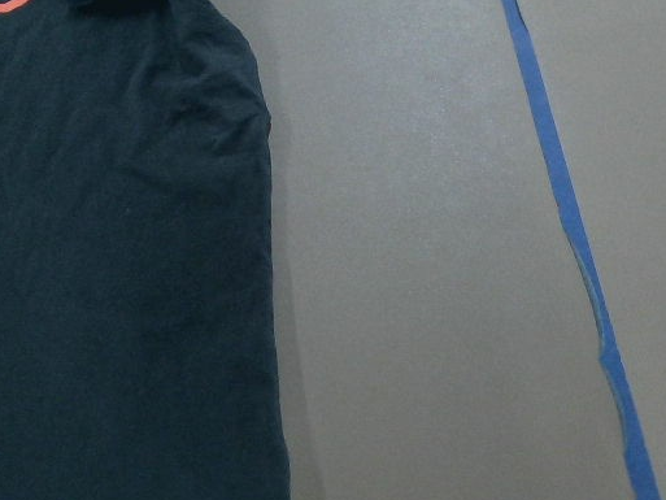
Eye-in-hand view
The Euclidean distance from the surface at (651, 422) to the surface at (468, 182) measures 14 cm.
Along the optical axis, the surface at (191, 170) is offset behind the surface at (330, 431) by 5 cm.
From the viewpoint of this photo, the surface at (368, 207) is 31 cm away.
